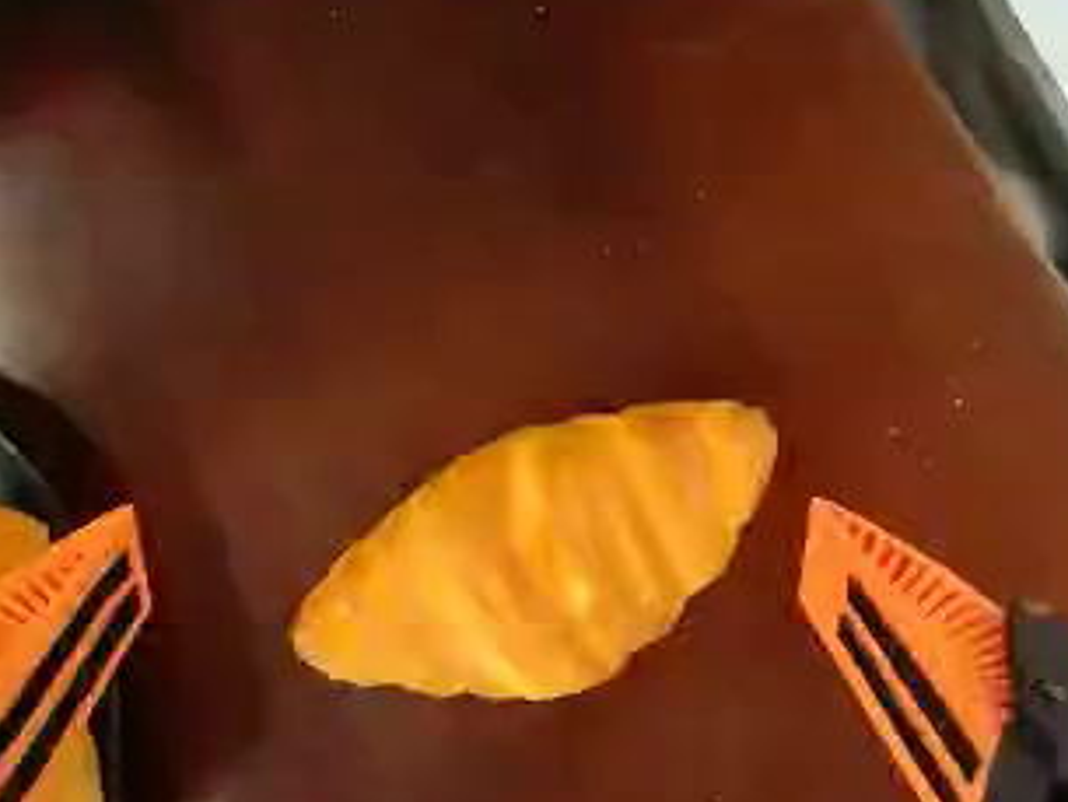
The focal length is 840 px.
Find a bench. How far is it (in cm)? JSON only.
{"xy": [477, 183], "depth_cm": 27.0}
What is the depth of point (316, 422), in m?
0.276
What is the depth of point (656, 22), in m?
0.260
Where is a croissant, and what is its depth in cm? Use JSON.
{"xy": [537, 558], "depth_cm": 20.9}
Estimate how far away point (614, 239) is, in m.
0.257
